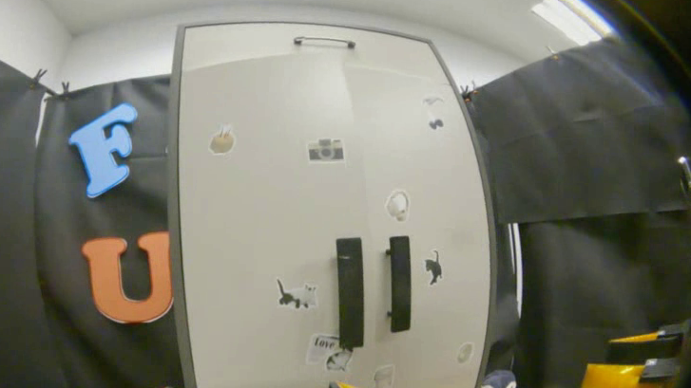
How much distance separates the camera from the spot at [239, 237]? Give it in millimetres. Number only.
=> 354
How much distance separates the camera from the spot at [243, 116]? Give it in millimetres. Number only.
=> 399
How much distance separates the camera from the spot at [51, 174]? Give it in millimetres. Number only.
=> 630
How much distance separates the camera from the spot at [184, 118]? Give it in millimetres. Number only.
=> 383
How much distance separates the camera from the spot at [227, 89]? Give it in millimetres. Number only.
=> 408
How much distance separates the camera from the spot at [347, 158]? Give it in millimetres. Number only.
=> 416
